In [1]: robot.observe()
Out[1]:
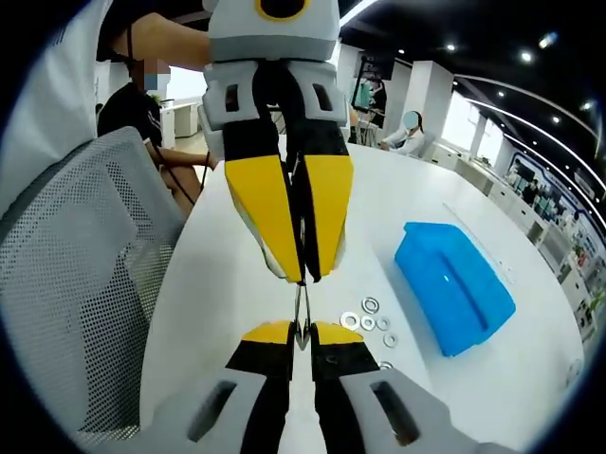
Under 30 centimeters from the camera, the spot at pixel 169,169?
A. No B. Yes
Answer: A. No
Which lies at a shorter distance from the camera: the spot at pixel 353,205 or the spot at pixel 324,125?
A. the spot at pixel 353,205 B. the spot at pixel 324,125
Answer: B. the spot at pixel 324,125
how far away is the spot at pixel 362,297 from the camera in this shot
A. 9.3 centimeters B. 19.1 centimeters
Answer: B. 19.1 centimeters
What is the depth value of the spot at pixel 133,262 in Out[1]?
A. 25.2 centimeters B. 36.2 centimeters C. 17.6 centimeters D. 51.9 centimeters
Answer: C. 17.6 centimeters
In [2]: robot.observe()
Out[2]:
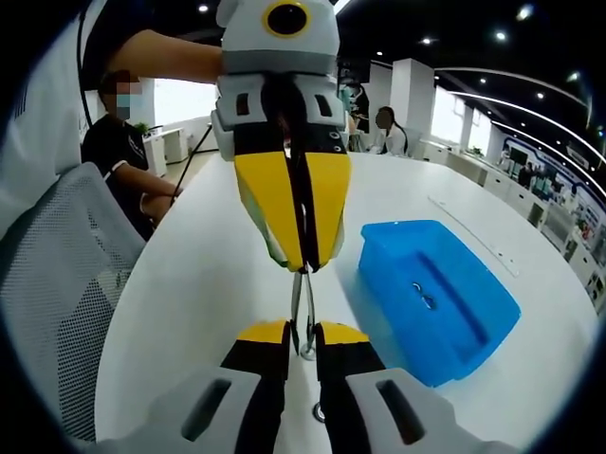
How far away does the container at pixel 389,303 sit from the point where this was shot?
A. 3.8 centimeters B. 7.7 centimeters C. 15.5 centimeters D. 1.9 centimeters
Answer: C. 15.5 centimeters
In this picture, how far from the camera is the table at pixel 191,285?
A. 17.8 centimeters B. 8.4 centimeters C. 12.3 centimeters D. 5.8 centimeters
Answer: A. 17.8 centimeters
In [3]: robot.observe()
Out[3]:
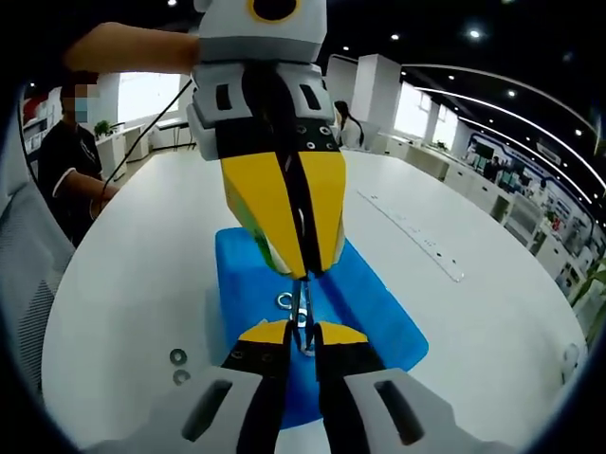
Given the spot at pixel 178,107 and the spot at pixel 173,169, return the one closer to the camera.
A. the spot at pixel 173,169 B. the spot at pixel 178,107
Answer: A. the spot at pixel 173,169
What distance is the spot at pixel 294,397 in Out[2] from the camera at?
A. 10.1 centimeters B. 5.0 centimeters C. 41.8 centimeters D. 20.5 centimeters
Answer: A. 10.1 centimeters
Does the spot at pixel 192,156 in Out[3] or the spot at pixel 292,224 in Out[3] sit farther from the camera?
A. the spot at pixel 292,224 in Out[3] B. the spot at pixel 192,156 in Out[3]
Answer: B. the spot at pixel 192,156 in Out[3]
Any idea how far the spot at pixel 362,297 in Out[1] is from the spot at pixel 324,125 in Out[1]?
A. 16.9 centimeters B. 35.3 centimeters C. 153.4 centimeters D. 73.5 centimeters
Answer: A. 16.9 centimeters
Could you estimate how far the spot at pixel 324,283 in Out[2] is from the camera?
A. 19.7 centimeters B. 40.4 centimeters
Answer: A. 19.7 centimeters
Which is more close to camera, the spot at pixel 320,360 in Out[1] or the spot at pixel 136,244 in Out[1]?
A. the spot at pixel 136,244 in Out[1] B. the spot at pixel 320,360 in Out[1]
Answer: B. the spot at pixel 320,360 in Out[1]
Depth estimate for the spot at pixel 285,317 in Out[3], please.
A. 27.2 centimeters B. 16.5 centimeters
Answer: B. 16.5 centimeters
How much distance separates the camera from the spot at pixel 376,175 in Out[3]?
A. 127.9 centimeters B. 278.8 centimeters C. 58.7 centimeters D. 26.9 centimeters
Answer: C. 58.7 centimeters
